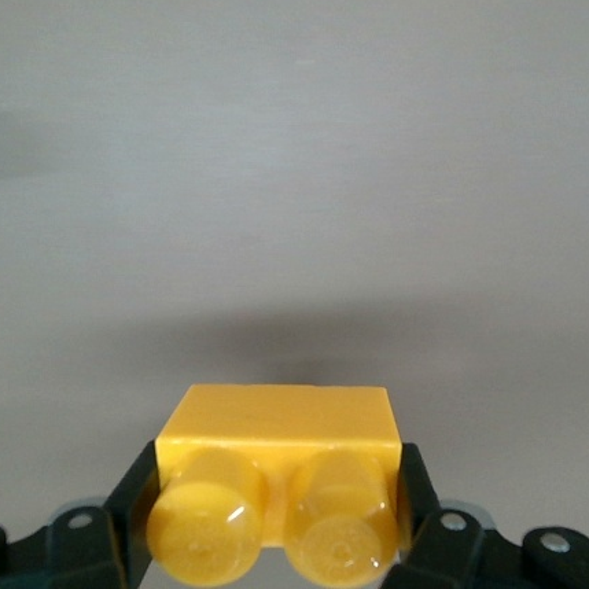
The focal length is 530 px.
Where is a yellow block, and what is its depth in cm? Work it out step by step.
Location: (289, 466)
Opposite edges: (163, 484), (396, 486)
Size in the image = sqrt((396 - 163)^2 + (486 - 484)^2) = 233 px
True size: about 5.8 cm
Depth = focal length * true size / size in the image = 530 * 5.8 / 233 = 13.2 cm
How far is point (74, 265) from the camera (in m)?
0.275
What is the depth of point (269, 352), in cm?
29.0
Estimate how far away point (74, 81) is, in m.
0.268
